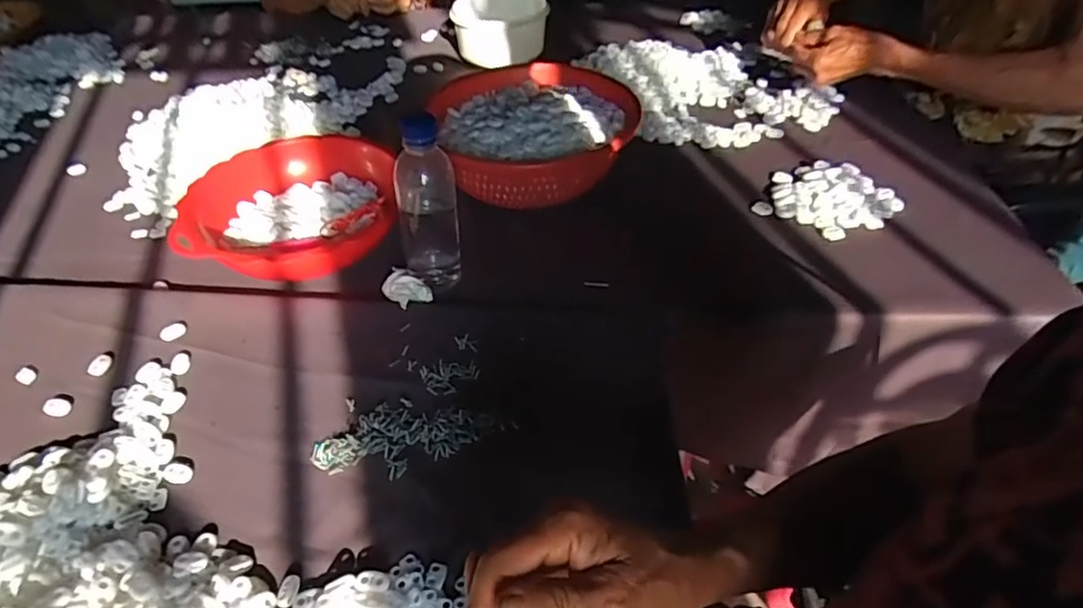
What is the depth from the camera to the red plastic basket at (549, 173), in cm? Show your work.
Edge pixels: (426, 110), (641, 110)
Real size across the line of sight ≈ 26.6 cm
Apparent size = 641 - 426 = 215 px
Focal length ≈ 620 px
Depth = focal length * real size / apparent size = 620 * 26.6 / 215 = 76.7 cm
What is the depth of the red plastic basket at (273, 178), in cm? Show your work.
Edge pixels: (177, 208), (396, 208)
Real size across the line of sight ≈ 24.8 cm
Apparent size = 396 - 177 = 219 px
Depth = focal length * real size / apparent size = 620 * 24.8 / 219 = 70.2 cm
